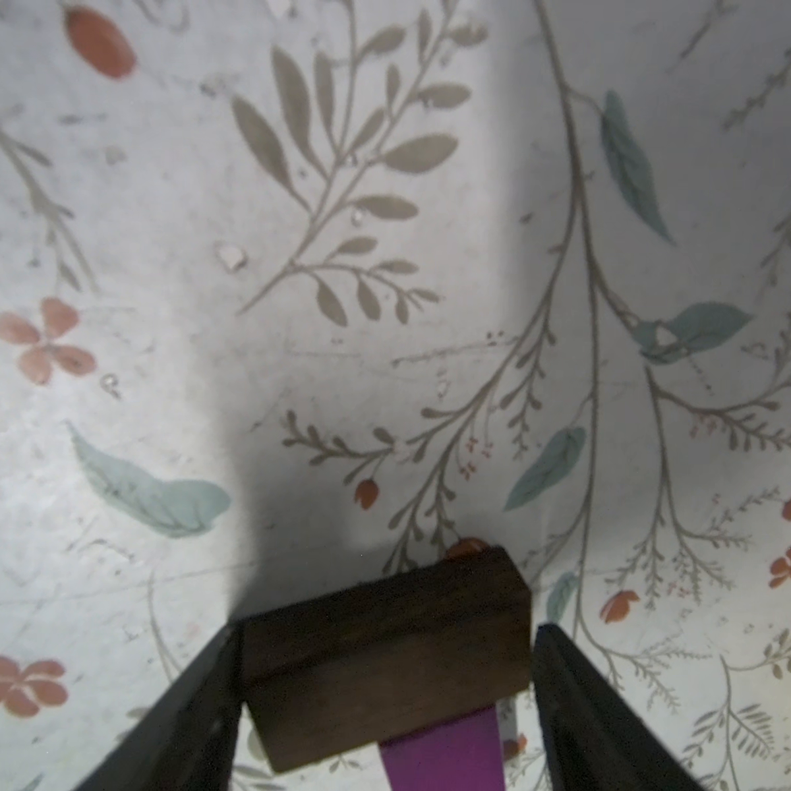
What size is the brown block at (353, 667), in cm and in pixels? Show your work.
True span: about 5.7 cm
Opposite edges: (246, 701), (530, 612)
Span in the image = sqrt((530 - 246)^2 + (701 - 612)^2) = 298 px
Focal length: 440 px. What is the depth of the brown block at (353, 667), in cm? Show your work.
Distance = focal length * true span / span in the image = 440 * 5.7 / 298 = 8.4 cm
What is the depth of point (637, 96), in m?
0.072
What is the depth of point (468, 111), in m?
0.067
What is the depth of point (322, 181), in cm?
6.7
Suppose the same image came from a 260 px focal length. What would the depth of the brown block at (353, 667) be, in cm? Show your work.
Distance = focal length * true span / span in the image = 260 * 5.7 / 298 = 5.0 cm
